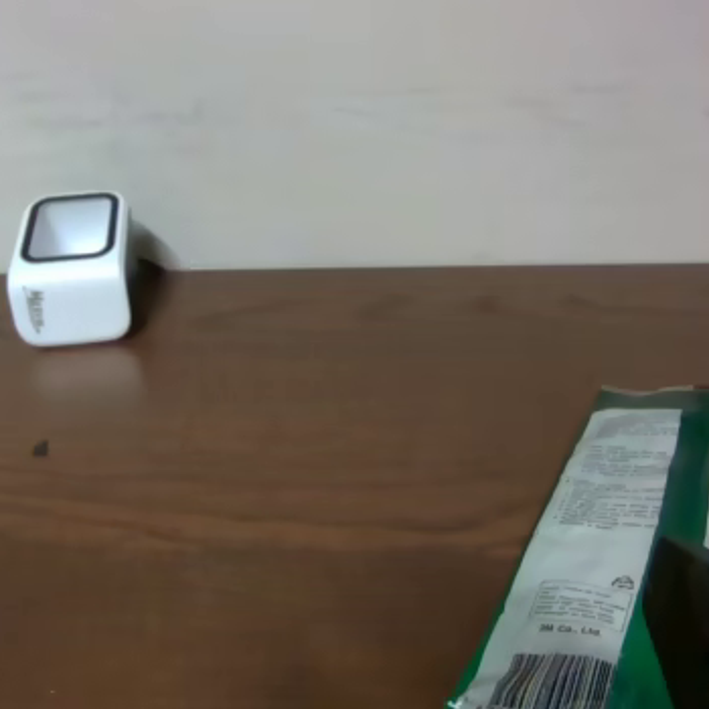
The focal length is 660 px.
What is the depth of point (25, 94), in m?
0.563
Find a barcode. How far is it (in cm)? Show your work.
Pixel: (556, 685)
Edge pixels: (500, 681), (606, 696)
Apparent size = √((606 − 500)² + (696 − 681)²) = 107 px
Real size ≈ 3.4 cm
Distance from the camera = focal length × real size ÷ apparent size = 660 × 3.4 ÷ 107 = 21.0 cm
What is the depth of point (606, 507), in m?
0.302
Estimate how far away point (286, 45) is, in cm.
52.8
